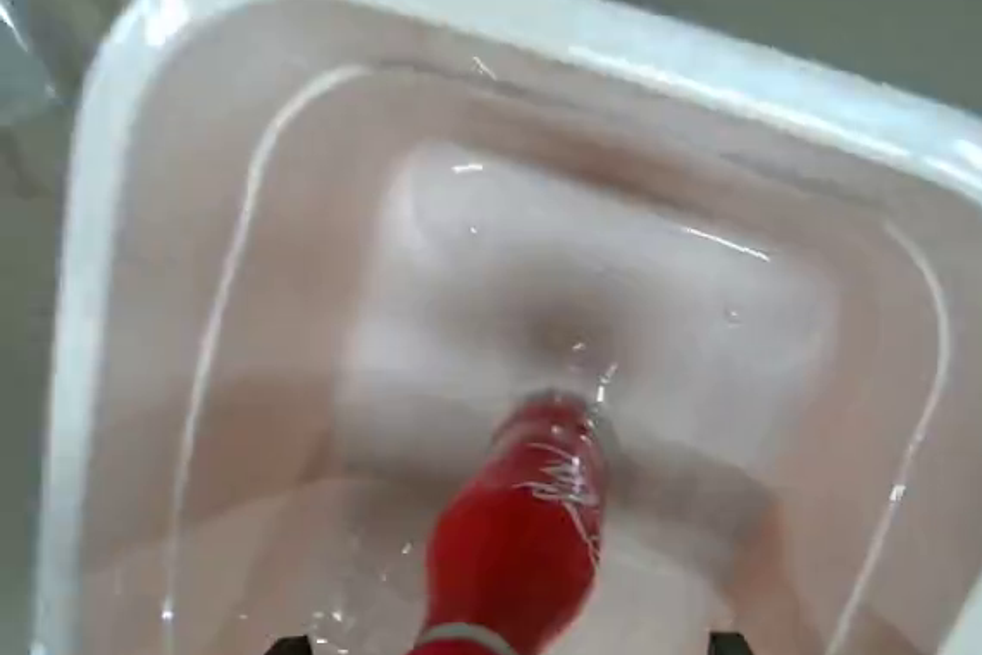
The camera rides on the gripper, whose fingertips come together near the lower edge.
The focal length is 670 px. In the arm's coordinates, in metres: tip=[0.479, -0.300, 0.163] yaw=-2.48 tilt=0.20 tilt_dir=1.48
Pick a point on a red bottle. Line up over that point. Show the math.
Red bottle: at (514, 548)
Spot straight below the gripper: (516, 638)
Error right in the picture ≈ -0.006 m
Error up in the picture ≈ 0.011 m
Picture right, in the arm's axes = (cos(yaw), sin(yaw)) = (cos(-2.48), sin(-2.48)) = (-0.789, -0.614)
Picture up, in the arm's axes = (-sin(yaw), cos(yaw)) = (0.614, -0.789)
Move = error right × picture right + error up × picture up = -0.006 × (-0.789, -0.614) + 0.011 × (0.614, -0.789) = (0.011, -0.005) m
Goal = tip + move = (0.479, -0.300) + (0.011, -0.005) = (0.490, -0.305) m
Length of the move = √(0.011² + (-0.005)²) = 0.012 m
Lined up before moving (within 0.02 m)? 0.012 < 0.02, so yes
